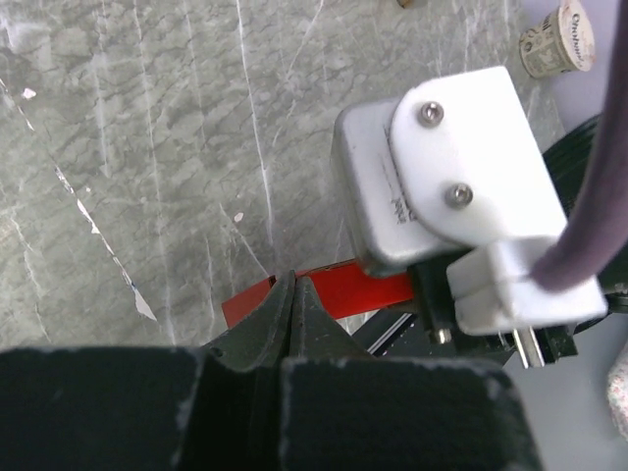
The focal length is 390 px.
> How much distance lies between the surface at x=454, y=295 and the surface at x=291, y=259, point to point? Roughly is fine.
23 centimeters
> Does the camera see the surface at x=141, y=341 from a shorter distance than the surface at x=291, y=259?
yes
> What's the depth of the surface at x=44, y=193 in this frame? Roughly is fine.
22 centimeters
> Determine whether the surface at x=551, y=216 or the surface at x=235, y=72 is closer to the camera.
the surface at x=551, y=216
